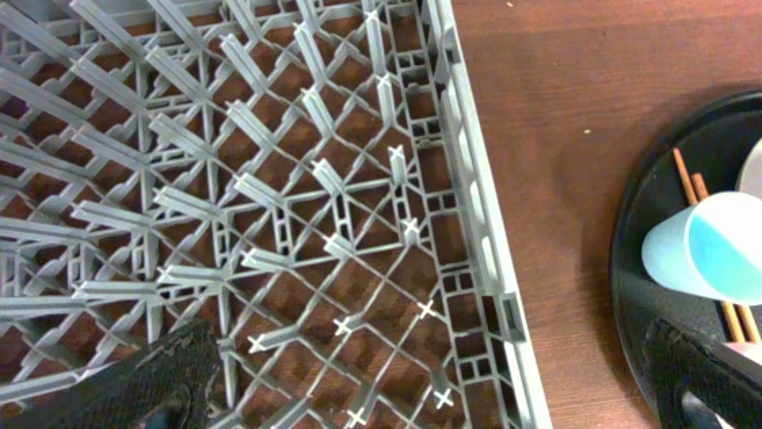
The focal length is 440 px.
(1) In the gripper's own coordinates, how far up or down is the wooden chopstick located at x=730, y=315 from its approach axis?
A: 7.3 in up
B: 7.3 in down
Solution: B
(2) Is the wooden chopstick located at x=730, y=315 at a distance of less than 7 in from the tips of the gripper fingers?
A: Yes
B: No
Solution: B
